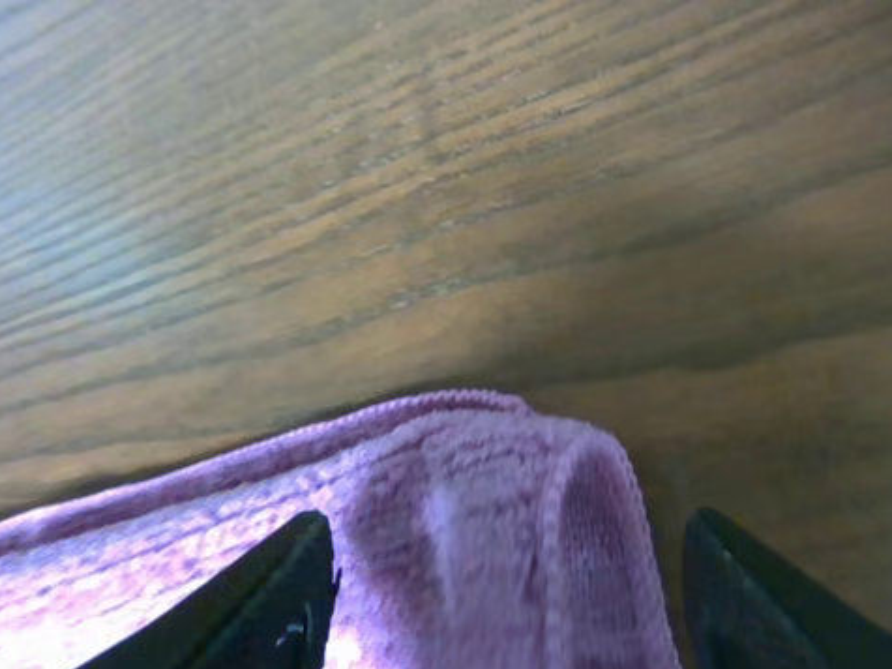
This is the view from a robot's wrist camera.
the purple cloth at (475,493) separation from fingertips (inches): 0.4
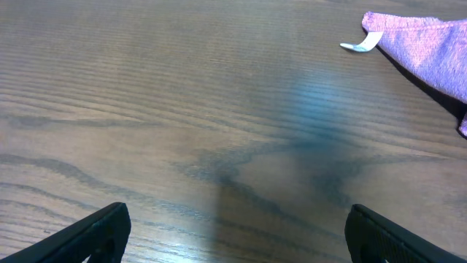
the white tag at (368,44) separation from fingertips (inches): 9.4
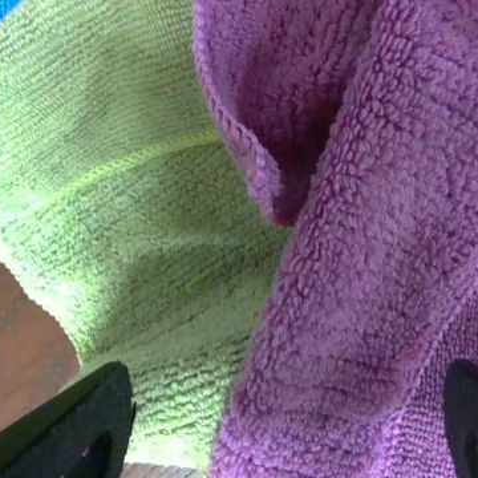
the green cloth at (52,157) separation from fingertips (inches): 3.5
